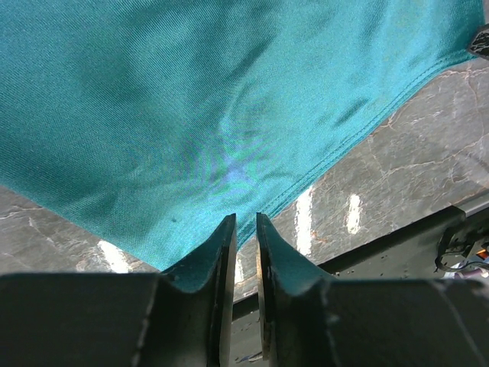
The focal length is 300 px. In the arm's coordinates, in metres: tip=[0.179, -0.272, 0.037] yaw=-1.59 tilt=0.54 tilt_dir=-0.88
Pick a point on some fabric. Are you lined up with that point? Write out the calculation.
Fabric: at (157, 118)
Going straight down, the gripper lands at: (224, 192)
Offset right in the picture: about -0.031 m
Offset up in the picture: about 0.050 m
Picture right, in the arm's axes = (cos(yaw), sin(yaw)) = (cos(-1.59), sin(-1.59)) = (-0.019, -1.000)
Picture up, in the arm's axes = (-sin(yaw), cos(yaw)) = (1.000, -0.019)
Move = offset right * picture right + offset up * picture up = -0.031 * (-0.019, -1.000) + 0.050 * (1.000, -0.019) = (0.051, 0.030) m
New position = tip + move = (0.179, -0.272) + (0.051, 0.030) = (0.230, -0.242) m
Distance to move = sqrt(0.051^2 + 0.030^2) = 0.059 m
Lined up (within 0.02 m)? 0.059 >= 0.02, so no
